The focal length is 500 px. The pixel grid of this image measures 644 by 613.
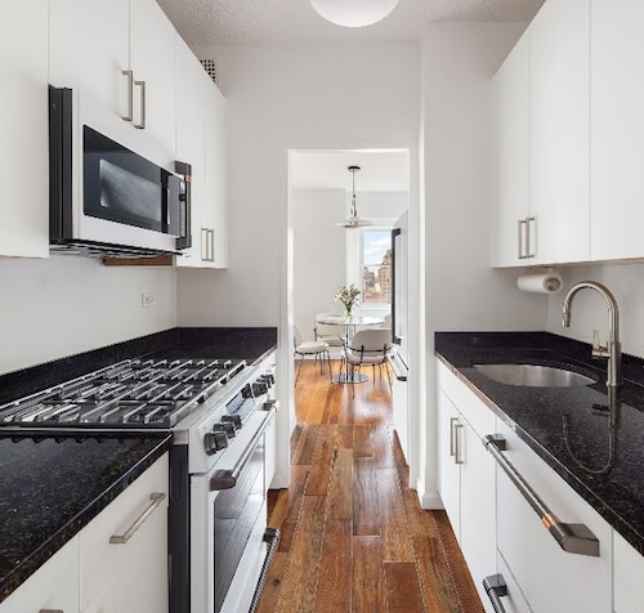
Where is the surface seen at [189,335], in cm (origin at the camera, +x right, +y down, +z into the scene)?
(-77, 16, 297)

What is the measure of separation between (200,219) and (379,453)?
2.04 metres

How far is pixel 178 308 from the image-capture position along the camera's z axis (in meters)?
2.99

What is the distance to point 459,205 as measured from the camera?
8.62 ft

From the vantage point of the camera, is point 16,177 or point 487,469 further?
point 487,469

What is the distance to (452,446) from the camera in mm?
2217

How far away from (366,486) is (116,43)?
252 cm

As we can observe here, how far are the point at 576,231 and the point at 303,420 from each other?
3177 mm

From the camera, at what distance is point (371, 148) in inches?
112

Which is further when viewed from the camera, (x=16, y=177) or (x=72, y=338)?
(x=72, y=338)

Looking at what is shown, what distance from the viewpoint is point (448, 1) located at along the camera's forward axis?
2.35 metres

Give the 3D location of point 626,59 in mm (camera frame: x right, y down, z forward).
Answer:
(786, -636, 1218)

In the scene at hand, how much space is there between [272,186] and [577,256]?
5.91ft

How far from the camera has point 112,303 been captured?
2245 millimetres

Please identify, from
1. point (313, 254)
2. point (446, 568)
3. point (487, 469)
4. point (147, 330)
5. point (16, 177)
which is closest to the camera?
point (16, 177)

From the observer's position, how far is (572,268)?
240 centimetres

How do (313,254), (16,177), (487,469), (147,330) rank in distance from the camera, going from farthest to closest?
(313,254) → (147,330) → (487,469) → (16,177)

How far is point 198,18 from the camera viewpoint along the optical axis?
2.53 metres

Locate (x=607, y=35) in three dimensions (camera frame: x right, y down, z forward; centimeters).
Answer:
(79, -75, 131)

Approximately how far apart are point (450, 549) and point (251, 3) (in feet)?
9.03

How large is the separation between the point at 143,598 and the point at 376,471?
2.14 metres

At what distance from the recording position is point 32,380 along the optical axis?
1680mm

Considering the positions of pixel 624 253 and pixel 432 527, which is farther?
pixel 432 527
